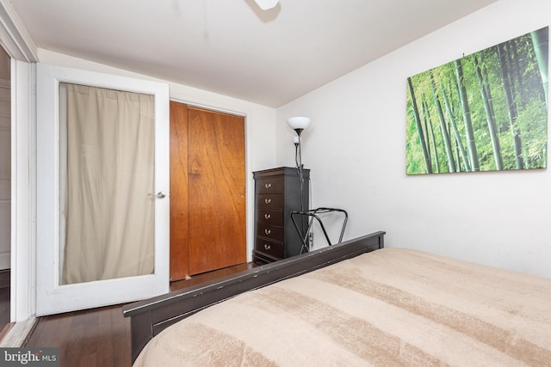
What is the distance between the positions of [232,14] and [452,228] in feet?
7.08

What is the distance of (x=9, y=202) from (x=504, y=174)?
168 inches

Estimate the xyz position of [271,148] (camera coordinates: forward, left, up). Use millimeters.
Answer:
(3309, 56, 511)

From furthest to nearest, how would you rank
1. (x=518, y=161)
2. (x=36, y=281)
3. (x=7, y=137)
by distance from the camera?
(x=7, y=137) → (x=36, y=281) → (x=518, y=161)

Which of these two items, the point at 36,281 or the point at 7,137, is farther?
the point at 7,137

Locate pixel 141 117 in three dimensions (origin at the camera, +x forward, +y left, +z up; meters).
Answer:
(2.15, 1.26, 0.62)

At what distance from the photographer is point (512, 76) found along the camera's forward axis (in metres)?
1.38

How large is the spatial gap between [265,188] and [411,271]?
193 cm

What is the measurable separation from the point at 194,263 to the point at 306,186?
1.62 meters

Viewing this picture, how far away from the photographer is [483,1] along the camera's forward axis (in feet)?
4.78

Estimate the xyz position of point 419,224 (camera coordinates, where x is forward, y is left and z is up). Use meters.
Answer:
(1.81, -1.14, -0.33)

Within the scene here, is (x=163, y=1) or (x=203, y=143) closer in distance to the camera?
(x=163, y=1)

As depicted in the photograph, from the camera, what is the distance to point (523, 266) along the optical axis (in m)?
1.37

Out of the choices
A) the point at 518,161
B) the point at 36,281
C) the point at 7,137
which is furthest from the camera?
the point at 7,137

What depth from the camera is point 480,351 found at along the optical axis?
0.57 meters

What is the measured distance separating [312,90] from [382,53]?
885 mm

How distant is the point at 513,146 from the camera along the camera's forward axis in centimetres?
137

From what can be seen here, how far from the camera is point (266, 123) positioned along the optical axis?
10.8 ft

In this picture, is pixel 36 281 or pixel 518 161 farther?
pixel 36 281

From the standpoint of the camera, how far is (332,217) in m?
2.52

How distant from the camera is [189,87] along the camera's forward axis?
2.65 meters

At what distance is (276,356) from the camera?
54cm

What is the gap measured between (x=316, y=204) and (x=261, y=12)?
1.91 meters
